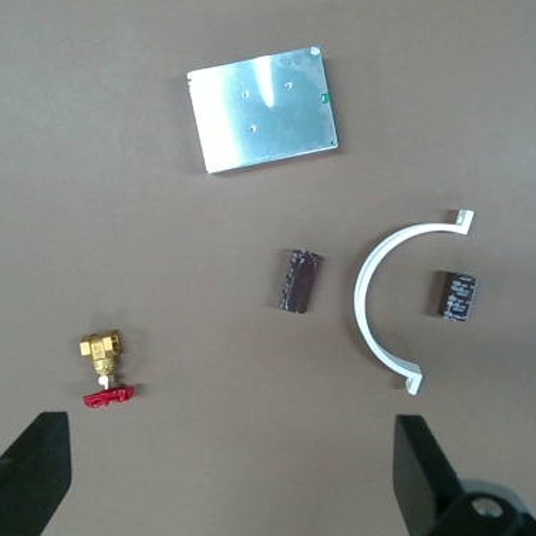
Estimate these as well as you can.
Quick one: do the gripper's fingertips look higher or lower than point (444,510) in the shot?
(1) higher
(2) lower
1

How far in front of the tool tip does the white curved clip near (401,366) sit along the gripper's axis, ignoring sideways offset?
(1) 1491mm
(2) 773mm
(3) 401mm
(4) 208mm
3

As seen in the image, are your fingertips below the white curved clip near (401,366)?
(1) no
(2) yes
2

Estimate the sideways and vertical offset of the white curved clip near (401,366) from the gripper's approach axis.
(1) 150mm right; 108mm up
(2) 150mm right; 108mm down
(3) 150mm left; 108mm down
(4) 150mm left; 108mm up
2

